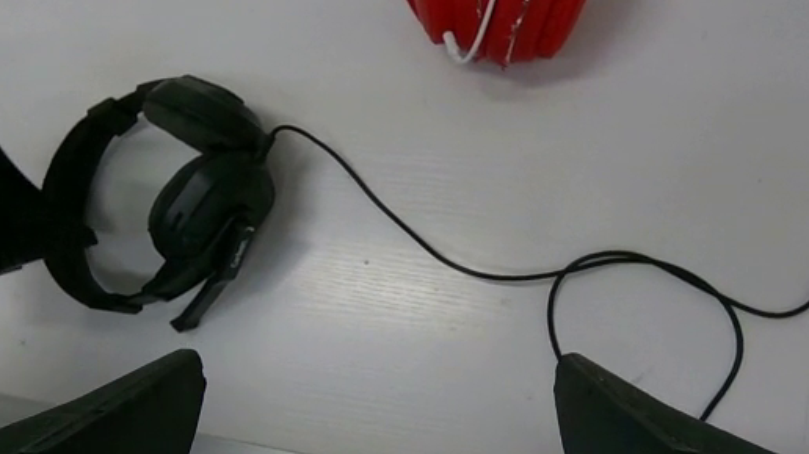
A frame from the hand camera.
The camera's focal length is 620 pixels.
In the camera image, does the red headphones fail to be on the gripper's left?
Yes
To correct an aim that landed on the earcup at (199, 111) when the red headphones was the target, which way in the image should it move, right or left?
Right
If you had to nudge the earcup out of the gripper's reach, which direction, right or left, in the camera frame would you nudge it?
Left
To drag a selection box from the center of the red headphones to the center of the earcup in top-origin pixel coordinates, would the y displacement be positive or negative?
Positive
